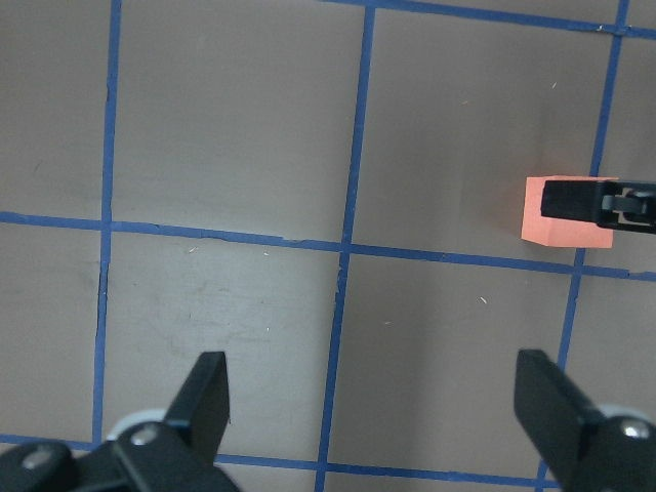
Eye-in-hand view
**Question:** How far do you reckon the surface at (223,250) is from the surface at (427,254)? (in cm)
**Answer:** 20.7 centimeters

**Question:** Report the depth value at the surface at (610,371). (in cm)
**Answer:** 50.9 centimeters

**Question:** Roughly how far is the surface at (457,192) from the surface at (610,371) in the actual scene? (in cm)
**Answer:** 25.5 centimeters

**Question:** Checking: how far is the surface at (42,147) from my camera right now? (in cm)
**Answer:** 46.9 centimeters

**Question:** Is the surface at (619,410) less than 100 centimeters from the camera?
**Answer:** yes

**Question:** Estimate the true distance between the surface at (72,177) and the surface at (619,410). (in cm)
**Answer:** 61.8 centimeters

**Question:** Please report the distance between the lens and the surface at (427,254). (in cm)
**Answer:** 49.0 centimeters

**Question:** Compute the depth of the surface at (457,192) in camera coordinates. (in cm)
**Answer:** 48.2 centimeters

